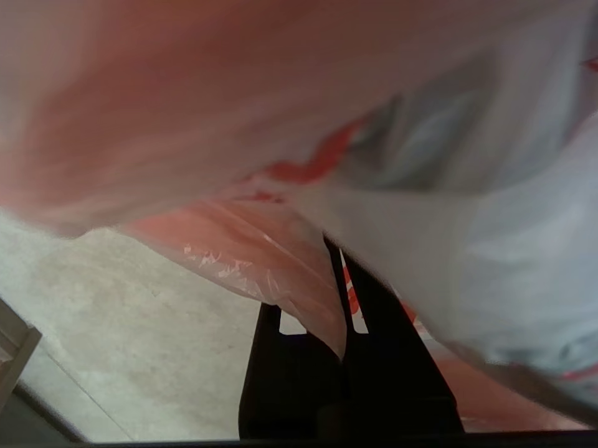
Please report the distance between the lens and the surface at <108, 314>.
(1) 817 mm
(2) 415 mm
(2)
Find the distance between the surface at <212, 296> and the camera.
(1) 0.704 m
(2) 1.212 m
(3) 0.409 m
(3)
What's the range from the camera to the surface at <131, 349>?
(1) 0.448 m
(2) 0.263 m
(1)
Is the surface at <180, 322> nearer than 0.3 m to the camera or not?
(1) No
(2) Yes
(1)
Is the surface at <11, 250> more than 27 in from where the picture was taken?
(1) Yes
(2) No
(2)
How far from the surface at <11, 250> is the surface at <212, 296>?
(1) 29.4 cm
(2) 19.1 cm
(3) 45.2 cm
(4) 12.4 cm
(2)
